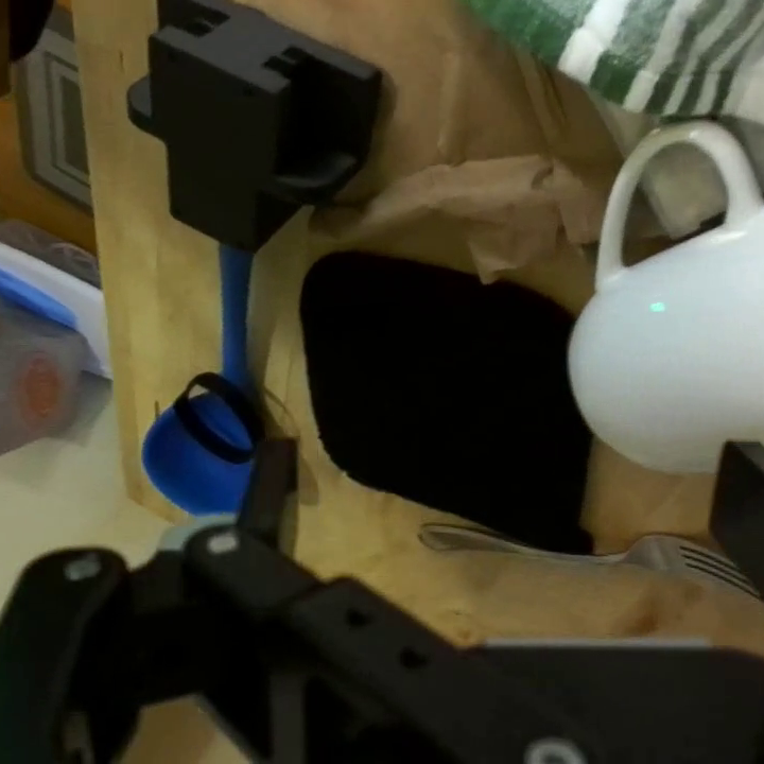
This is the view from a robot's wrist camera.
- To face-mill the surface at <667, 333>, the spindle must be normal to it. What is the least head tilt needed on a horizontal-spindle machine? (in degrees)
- approx. 43°
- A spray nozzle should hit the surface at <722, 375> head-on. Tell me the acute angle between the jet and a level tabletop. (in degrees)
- approx. 66°
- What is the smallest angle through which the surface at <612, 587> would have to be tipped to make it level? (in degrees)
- approx. 0°
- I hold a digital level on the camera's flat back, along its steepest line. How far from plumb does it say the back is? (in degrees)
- approx. 40°
